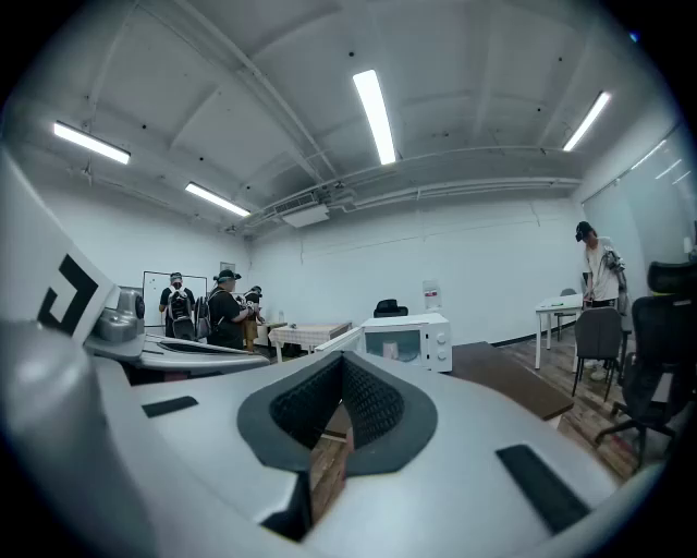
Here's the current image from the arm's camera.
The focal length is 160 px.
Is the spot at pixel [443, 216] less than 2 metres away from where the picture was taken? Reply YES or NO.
NO
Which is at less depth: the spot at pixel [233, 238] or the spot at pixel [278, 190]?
the spot at pixel [278, 190]
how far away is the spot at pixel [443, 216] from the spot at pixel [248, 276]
roughly 4.96 metres
